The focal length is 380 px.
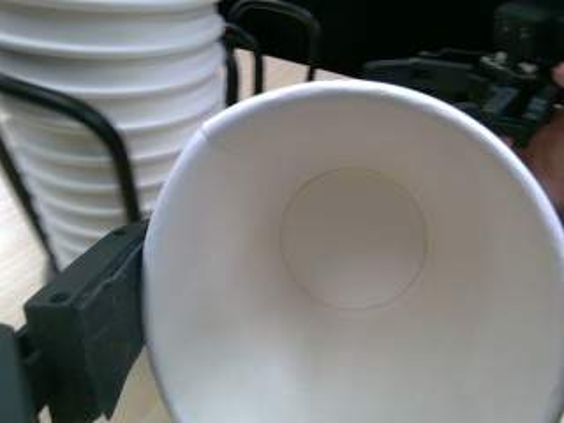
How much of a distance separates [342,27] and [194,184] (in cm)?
108.8

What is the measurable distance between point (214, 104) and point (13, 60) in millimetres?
68

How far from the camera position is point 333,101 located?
2.69 inches

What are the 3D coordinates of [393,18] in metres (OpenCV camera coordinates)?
(0.280, -0.484, 0.948)

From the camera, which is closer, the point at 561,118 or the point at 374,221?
the point at 374,221

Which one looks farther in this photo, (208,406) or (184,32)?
(184,32)

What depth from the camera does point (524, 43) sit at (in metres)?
0.253

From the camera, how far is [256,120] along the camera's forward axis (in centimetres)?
7.1

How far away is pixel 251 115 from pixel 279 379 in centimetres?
6.1

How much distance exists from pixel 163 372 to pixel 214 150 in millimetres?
46

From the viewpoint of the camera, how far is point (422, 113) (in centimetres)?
6.6

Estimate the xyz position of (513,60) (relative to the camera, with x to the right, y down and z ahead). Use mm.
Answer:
(164, -107, 266)

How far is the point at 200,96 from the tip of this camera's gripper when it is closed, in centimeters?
7.6

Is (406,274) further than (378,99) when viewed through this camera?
Yes

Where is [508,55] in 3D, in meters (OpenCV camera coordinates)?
(0.163, -0.112, 0.270)

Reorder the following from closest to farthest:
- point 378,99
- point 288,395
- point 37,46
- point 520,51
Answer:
point 378,99
point 288,395
point 37,46
point 520,51

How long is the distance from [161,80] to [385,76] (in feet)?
0.731

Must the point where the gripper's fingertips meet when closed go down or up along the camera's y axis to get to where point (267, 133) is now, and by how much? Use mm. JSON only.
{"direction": "up", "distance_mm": 23}

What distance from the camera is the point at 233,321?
0.301 feet

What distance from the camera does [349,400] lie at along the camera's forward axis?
0.089 metres

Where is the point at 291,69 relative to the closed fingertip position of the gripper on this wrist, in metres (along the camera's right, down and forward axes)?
(0.002, -0.215, 0.445)

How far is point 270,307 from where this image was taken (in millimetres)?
98

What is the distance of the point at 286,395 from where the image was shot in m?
0.089

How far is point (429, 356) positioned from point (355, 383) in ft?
0.061

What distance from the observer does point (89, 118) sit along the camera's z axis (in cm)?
11.3

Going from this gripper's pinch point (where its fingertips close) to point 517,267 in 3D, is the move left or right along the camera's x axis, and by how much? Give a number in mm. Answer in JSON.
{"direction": "right", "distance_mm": 34}

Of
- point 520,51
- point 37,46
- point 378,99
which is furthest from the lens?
point 520,51
